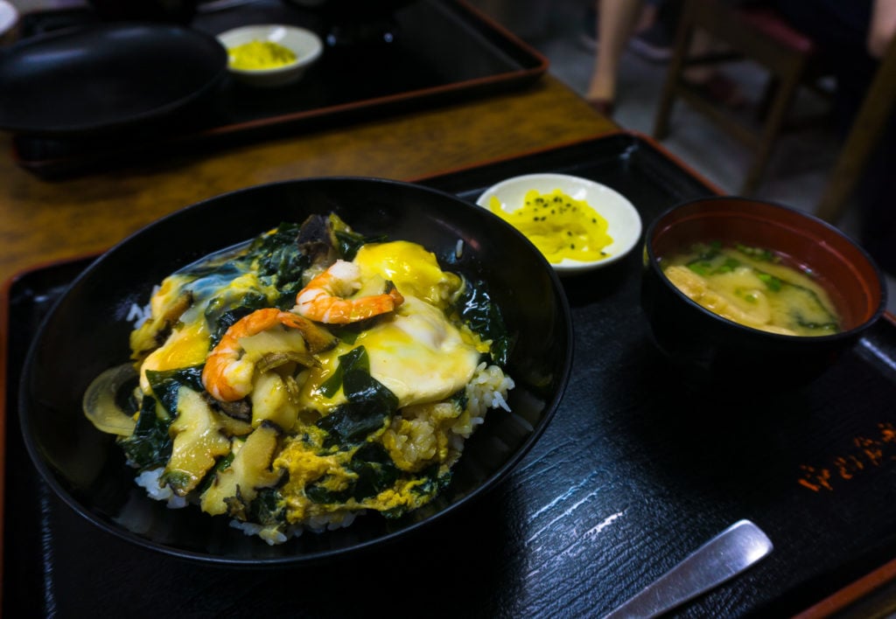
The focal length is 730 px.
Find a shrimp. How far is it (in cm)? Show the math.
Position in the image: (241, 370)
Edge pixels: (202, 381), (308, 320)
Span in pixels = √((308 - 202)² + (381 - 320)²) = 122 px
Real span ≈ 4.6 cm
Depth = focal length × real span / span in pixels = 730 × 4.6 / 122 = 27.5 cm
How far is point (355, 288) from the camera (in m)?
0.31
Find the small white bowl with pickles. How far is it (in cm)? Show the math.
Position in the image: (567, 219)
Edge pixels: (485, 191), (637, 241)
Span in pixels = √((637 - 485)² + (241 - 191)²) = 160 px
Real span ≈ 9.0 cm
Depth = focal length × real span / span in pixels = 730 × 9.0 / 160 = 41.1 cm
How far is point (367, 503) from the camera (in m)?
0.26
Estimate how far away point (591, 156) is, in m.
0.47
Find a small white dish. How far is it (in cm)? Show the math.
Position in the image: (584, 191)
Edge pixels: (499, 183), (639, 237)
Span in pixels = √((639 - 499)² + (237 - 183)²) = 150 px
Real span ≈ 8.6 cm
Depth = focal length × real span / span in pixels = 730 × 8.6 / 150 = 41.9 cm
